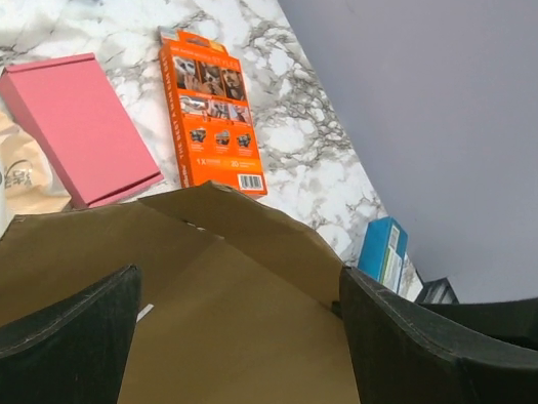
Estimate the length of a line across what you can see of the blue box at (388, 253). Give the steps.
Real span ~ 6.3 cm
Edges: (362, 248), (404, 257)
Span in pixels = sqrt((404 - 362)**2 + (257 - 248)**2) = 43 px
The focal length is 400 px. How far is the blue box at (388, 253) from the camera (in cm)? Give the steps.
Depth = focal length * real span / span in pixels = 400 * 6.3 / 43 = 58.6 cm
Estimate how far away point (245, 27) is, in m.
0.556
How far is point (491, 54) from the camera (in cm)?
52.9
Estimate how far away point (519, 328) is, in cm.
16.9
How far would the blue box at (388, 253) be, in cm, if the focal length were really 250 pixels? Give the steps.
Depth = focal length * real span / span in pixels = 250 * 6.3 / 43 = 36.6 cm
